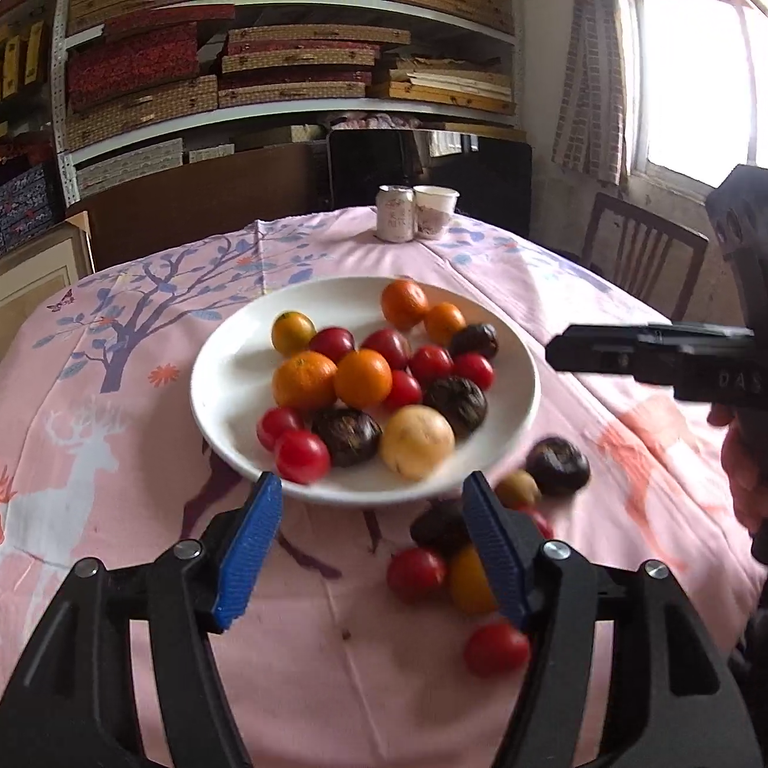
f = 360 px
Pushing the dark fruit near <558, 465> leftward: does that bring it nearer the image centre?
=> yes
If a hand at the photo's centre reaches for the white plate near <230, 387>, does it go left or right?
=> left
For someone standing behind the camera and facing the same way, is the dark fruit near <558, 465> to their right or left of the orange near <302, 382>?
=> right
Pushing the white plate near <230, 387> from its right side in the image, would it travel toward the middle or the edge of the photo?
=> the edge
